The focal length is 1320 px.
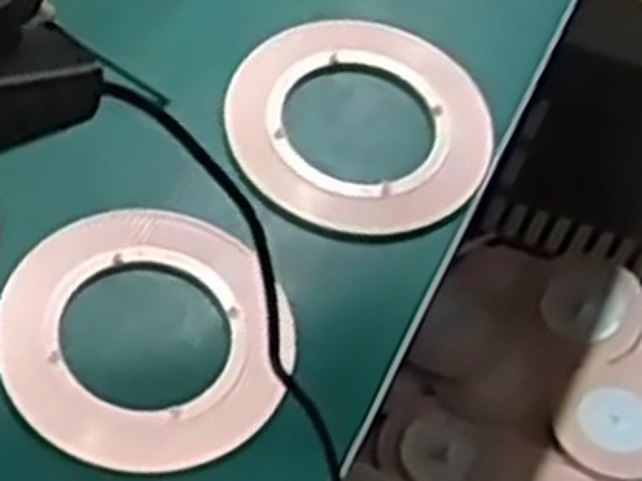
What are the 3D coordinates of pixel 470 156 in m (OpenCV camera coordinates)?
(0.057, -0.032, 0.521)

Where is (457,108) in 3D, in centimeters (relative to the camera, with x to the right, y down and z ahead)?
(5.2, -5.1, 53.1)

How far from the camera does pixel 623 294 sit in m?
1.145

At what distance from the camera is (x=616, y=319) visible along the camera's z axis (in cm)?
113.3

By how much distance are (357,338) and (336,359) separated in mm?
12

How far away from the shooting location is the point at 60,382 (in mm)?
437

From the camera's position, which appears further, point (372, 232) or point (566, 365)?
point (566, 365)

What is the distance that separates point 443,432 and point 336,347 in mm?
606

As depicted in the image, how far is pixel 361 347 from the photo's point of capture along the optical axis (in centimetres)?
47.9

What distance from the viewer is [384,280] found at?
0.494 m

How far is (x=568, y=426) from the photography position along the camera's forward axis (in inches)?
41.56

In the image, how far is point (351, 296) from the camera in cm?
48.8

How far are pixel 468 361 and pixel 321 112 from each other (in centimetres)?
60.2

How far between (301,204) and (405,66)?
0.264ft

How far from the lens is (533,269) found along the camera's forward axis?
1.175 m

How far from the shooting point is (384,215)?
502 millimetres

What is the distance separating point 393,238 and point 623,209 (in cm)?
66.1

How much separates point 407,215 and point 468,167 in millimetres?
33

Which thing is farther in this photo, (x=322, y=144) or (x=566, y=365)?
(x=566, y=365)

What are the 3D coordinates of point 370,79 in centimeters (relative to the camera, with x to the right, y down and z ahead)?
(1.9, -6.3, 53.5)
